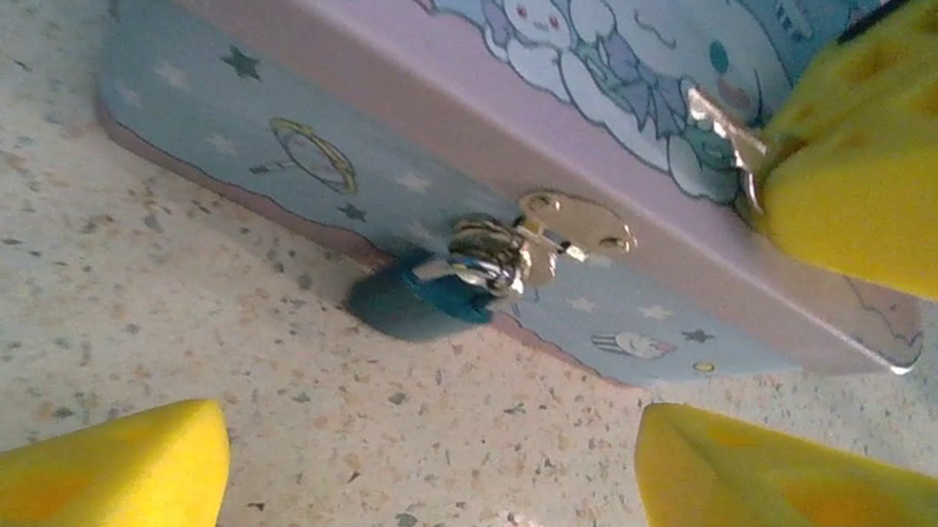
Q1. Is it wrong to say the small teal-dark padlock at [410, 297] isn't to the right of the hasp at [571, 224]?
[1] yes
[2] no
A1. [2] no

Q2. In the camera view, does sliding the key at [721, 128] away from the small teal-dark padlock at [410, 297] mean moving it left or right?
[1] left
[2] right
A2. [2] right

Q3. Would the key at [721, 128] be cut away before the middle if you cropped the photo bit by bit from its right side?
[1] yes
[2] no
A3. [1] yes

